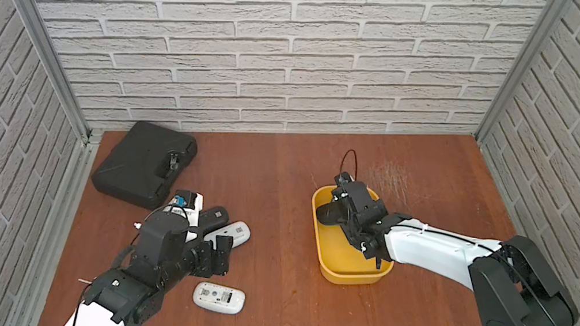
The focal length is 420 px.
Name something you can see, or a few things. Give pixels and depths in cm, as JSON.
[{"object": "black carrying case", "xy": [140, 169], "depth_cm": 107.0}]
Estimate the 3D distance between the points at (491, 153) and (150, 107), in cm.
101.4
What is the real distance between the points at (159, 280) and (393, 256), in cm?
36.8
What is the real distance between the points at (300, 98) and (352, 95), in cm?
14.4
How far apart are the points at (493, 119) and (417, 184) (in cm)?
30.7
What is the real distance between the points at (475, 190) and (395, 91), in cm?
34.0
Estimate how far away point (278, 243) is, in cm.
100.3
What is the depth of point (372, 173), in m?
1.144
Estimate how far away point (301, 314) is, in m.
0.896
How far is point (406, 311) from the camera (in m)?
0.902
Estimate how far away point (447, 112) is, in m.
1.216
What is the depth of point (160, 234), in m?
0.572
